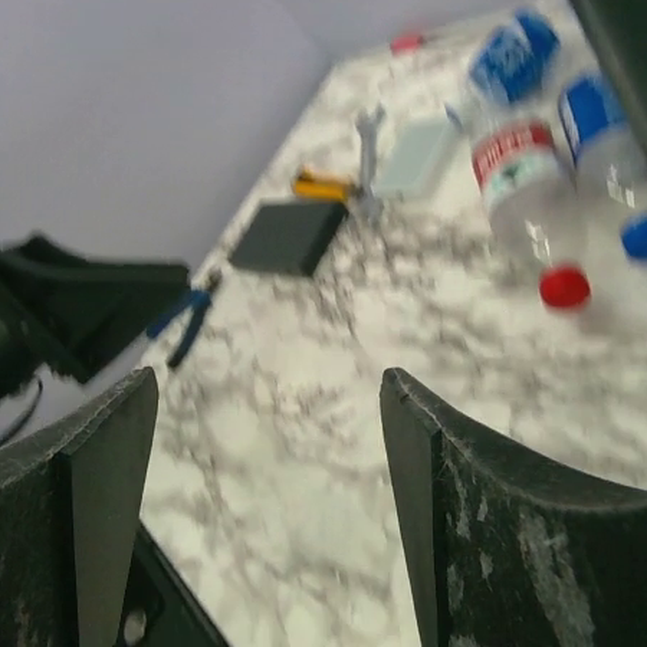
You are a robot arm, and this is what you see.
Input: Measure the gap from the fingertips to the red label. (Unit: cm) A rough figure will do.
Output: About 41 cm
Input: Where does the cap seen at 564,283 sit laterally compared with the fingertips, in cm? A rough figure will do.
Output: 19 cm to the right
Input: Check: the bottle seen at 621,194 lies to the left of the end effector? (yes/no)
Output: No
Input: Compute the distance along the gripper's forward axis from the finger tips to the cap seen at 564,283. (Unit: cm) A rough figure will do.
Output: About 18 cm
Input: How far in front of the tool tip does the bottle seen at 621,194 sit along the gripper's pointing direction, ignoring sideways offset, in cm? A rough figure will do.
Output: About 26 cm
